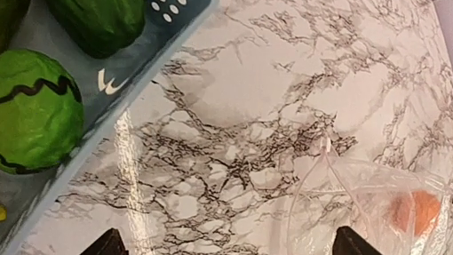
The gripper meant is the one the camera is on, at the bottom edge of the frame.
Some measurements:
How much more forward travel do the fingers need to be level with the bag located at 396,208? 228 millimetres
How far is the bag located at 396,208 displaced sideways from the gripper fingers? 275 millimetres to the right
